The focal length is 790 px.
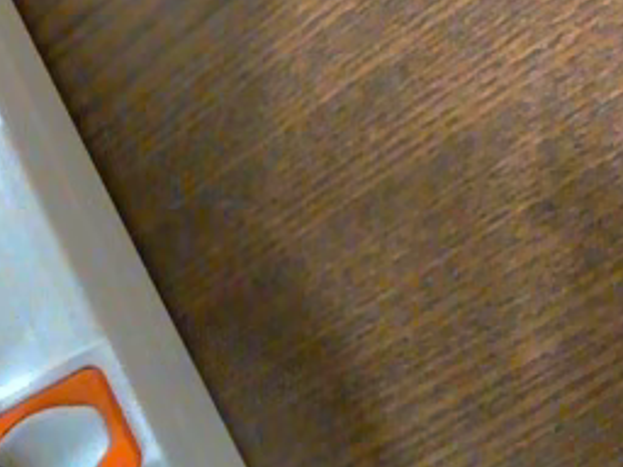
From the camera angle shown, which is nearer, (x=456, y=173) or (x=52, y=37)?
(x=456, y=173)

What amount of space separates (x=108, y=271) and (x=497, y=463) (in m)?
0.061

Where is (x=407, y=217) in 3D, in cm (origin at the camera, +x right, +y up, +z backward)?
(1.4, 0.2, -11.5)

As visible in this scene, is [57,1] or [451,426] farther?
[57,1]

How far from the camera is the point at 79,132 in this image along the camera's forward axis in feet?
0.445

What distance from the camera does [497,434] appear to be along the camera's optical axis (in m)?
0.110

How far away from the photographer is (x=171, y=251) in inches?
5.10

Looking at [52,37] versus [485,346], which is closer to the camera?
[485,346]

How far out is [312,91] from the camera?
0.120 metres

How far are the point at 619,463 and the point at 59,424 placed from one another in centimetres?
7.4

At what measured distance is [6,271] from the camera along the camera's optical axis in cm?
11.0

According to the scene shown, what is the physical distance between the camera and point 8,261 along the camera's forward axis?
0.110m

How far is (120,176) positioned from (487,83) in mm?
62

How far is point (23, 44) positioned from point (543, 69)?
83 mm

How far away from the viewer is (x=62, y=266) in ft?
0.362

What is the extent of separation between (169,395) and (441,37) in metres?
0.063

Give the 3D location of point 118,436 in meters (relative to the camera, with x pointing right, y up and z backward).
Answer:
(-0.025, -0.026, -0.106)

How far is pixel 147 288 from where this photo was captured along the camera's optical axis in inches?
4.85

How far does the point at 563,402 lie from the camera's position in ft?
0.350

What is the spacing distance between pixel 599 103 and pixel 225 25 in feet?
0.195

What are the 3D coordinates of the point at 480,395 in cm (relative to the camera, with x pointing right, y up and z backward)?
(2.4, -2.3, -11.1)
